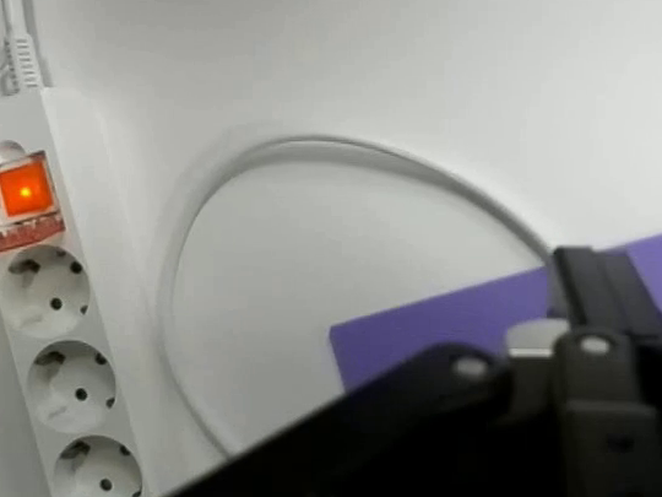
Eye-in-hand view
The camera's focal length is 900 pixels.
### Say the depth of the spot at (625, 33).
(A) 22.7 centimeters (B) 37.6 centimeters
B

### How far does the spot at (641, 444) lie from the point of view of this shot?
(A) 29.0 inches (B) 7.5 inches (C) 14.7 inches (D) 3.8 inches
D

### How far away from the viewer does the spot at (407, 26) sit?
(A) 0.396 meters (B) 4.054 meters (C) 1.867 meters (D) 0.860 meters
A

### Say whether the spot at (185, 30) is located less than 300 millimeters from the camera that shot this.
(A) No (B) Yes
A

